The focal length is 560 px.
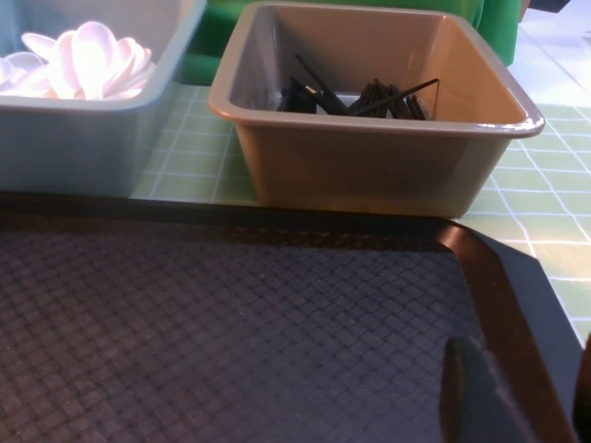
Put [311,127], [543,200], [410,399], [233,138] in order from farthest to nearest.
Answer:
[233,138] > [543,200] > [311,127] > [410,399]

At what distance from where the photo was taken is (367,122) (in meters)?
0.35

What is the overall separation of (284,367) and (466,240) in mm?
162

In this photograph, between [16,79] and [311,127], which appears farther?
[16,79]

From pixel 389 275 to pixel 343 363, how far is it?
0.274 feet

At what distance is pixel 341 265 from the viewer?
0.38 metres

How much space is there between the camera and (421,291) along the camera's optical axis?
356 mm

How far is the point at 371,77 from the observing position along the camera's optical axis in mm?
616

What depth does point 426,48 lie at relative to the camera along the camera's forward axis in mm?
585

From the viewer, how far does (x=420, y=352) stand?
0.31 meters

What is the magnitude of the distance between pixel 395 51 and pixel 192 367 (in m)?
0.42

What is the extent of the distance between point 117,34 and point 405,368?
489 millimetres

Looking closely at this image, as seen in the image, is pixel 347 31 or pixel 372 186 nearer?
pixel 372 186

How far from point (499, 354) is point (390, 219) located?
0.432 feet

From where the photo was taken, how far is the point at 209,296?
35.2 cm

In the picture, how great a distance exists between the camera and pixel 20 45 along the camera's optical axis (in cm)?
61.3

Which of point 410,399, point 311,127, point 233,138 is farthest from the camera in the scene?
point 233,138

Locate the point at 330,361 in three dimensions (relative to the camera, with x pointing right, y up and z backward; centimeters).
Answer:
(2.0, -7.8, -30.9)

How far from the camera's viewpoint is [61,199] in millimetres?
417

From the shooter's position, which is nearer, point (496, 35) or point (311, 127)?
point (311, 127)

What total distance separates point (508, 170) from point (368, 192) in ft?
0.53

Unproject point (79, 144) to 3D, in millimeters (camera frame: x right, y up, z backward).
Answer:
(-147, 52, -393)

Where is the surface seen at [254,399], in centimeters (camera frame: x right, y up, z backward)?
(-2.1, -9.1, -28.7)
